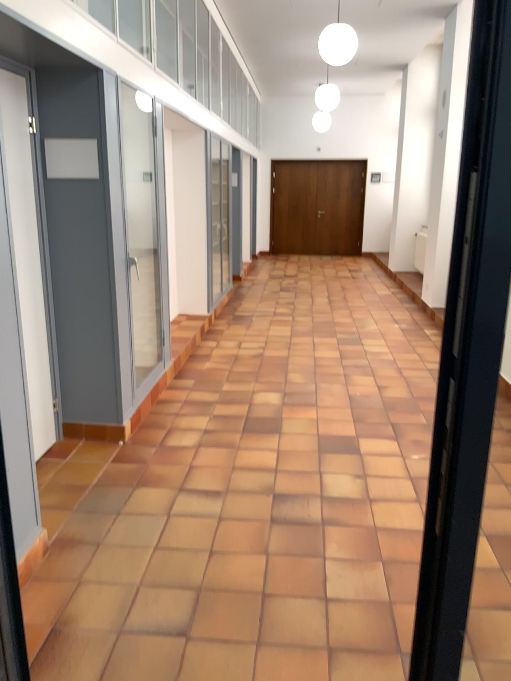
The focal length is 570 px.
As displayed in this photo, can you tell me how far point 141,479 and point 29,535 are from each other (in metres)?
1.47

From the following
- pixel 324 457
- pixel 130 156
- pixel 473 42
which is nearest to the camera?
pixel 473 42

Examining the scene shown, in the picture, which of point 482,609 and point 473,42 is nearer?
point 473,42

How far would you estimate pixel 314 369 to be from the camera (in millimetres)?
4992

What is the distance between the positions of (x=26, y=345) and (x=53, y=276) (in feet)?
2.82

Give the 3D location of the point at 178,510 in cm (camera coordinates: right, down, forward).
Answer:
(-38, 88, 282)

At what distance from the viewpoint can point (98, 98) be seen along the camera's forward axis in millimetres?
3088

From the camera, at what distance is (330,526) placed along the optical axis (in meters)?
2.70

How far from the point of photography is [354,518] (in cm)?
277

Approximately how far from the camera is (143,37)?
432 cm

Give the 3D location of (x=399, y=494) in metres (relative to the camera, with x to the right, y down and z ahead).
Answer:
(0.76, 0.85, 2.99)

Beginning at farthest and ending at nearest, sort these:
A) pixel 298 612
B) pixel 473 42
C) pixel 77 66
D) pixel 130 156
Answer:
1. pixel 130 156
2. pixel 77 66
3. pixel 298 612
4. pixel 473 42

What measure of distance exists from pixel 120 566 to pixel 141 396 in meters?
1.97

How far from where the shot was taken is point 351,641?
2.02m

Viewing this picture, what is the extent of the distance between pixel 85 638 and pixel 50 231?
2217 mm

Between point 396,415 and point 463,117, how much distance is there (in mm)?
3314

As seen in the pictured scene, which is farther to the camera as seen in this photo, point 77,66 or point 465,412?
point 77,66

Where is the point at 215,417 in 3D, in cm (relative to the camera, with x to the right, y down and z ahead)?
(-27, 59, 397)

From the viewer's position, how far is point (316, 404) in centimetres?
423

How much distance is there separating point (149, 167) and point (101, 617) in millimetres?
3228

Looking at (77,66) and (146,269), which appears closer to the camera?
(77,66)

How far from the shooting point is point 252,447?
3.52 m

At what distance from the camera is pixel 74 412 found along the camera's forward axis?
3.58m
